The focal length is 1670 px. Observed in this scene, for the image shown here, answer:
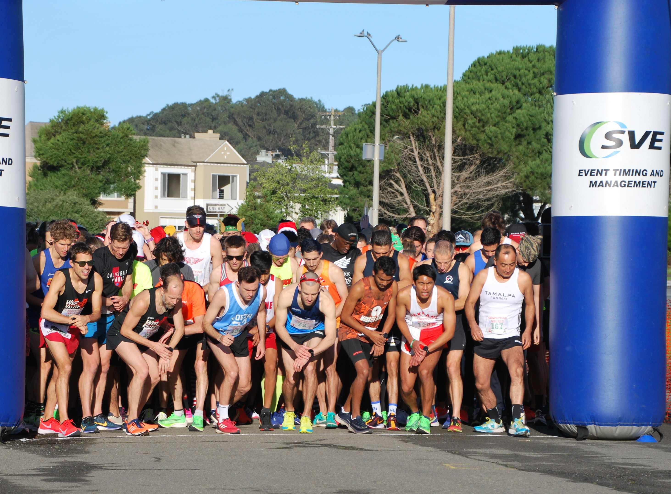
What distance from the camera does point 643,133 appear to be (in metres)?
15.1

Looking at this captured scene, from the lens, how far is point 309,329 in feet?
54.4

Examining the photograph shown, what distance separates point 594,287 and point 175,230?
33.6 ft

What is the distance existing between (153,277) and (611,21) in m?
5.36

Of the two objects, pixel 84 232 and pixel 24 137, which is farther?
pixel 84 232

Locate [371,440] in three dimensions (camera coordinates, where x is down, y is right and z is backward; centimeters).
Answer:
(180, 33, -1555)

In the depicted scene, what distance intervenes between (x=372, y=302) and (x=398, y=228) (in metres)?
8.89

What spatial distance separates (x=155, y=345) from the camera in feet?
51.6

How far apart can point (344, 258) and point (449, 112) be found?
880 inches

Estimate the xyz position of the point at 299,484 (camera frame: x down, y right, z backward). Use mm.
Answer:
(1678, -252, -11844)

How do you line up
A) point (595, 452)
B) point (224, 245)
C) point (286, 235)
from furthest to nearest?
point (286, 235) → point (224, 245) → point (595, 452)

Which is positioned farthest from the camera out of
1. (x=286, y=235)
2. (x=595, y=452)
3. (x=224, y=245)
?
(x=286, y=235)

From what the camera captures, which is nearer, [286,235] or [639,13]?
[639,13]

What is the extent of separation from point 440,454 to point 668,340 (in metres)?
4.99

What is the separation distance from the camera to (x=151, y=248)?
20.9 meters

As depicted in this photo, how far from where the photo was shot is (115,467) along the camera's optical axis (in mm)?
12820

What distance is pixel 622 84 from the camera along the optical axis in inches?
589

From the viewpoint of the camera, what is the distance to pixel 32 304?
1633cm

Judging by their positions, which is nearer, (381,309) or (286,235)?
(381,309)

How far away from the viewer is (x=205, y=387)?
1672cm

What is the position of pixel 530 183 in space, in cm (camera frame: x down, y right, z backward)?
(-302, 923, -7906)

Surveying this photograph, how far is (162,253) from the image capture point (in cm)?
1666

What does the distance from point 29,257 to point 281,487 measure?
5.54 meters
